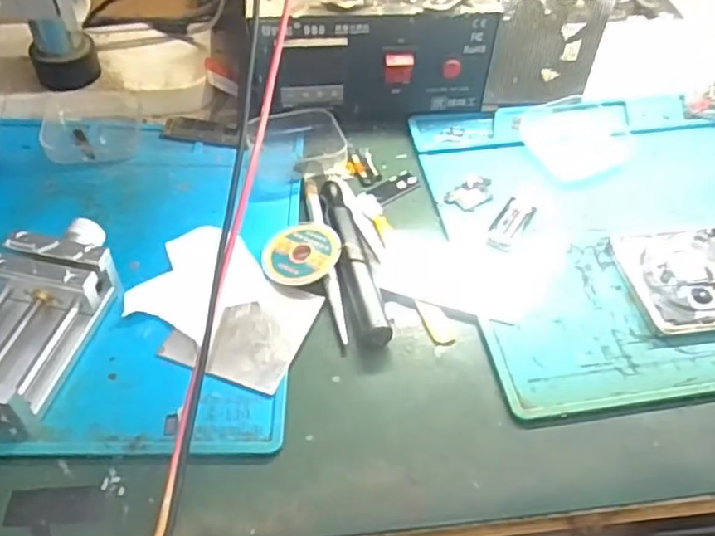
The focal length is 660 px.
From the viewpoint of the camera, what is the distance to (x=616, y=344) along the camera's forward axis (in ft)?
1.169

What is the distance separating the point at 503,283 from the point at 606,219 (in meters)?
0.088

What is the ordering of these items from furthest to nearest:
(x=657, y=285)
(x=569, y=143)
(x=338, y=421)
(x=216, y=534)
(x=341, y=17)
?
(x=569, y=143) > (x=341, y=17) > (x=657, y=285) > (x=338, y=421) > (x=216, y=534)

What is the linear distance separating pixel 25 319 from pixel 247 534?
0.533 ft

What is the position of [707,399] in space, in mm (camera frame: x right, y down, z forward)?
(179, 67, 337)

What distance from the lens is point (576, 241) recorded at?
40.6cm

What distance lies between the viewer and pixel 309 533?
28.9 cm

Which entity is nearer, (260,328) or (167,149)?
(260,328)

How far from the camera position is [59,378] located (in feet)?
1.092

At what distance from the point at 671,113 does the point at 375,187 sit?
0.236 metres

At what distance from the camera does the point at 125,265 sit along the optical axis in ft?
1.261

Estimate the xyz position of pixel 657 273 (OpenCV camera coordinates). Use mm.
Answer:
(172, 3, 379)

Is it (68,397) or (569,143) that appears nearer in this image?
(68,397)

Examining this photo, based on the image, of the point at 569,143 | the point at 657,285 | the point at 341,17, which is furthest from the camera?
the point at 569,143

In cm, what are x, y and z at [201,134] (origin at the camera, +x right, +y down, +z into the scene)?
(-10.9, -9.3, 46.3)

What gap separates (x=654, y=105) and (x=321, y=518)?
39.3 cm

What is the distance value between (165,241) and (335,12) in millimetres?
179

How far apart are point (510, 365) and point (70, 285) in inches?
9.07

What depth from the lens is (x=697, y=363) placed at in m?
0.349

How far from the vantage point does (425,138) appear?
18.38 inches

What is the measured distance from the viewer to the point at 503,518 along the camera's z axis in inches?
11.65

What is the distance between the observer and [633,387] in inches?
13.31

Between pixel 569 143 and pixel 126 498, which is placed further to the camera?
pixel 569 143
